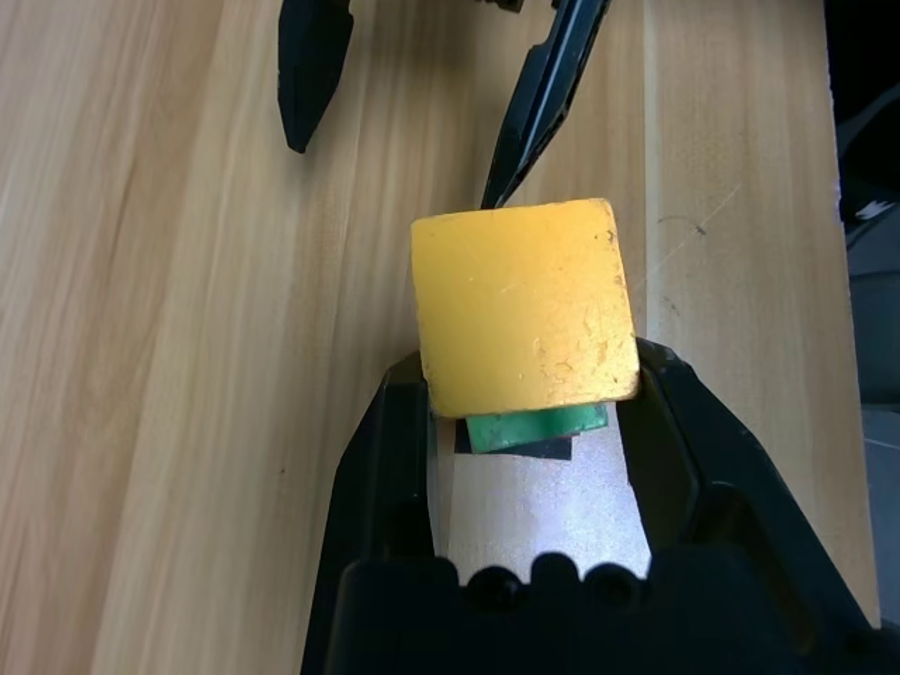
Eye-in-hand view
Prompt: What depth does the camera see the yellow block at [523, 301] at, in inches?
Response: 4.4in

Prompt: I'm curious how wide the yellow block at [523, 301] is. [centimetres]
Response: 4.3cm

